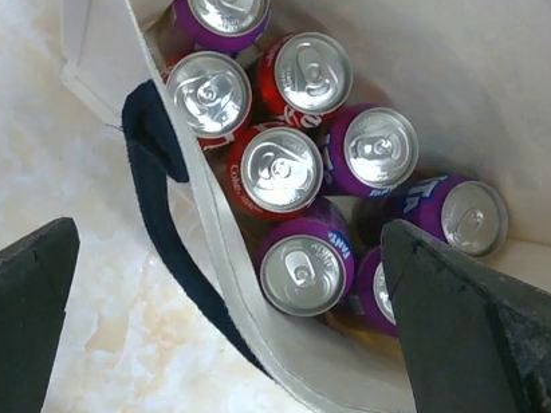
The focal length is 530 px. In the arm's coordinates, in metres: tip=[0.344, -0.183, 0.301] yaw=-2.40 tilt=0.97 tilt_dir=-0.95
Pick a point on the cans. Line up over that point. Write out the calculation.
Cans: pixel (280, 169)
Spot straight below the gripper: (213, 230)
Gap right in the image: about 0.061 m
Gap up in the image: about 0.034 m
Image right, in the arm's axes = (cos(yaw), sin(yaw)) = (cos(-2.40), sin(-2.40)) = (-0.737, -0.675)
Image up, in the arm's axes = (-sin(yaw), cos(yaw)) = (0.675, -0.737)
Move = gap right * image right + gap up * image up = 0.061 * (-0.737, -0.675) + 0.034 * (0.675, -0.737) = (-0.022, -0.066) m
Target = tip + move = (0.344, -0.183) + (-0.022, -0.066) = (0.322, -0.249) m
Length of the move = sqrt((-0.022)^2 + (-0.066)^2) = 0.070 m
Lined up already (within 0.02 m)? 0.070 >= 0.02, so no
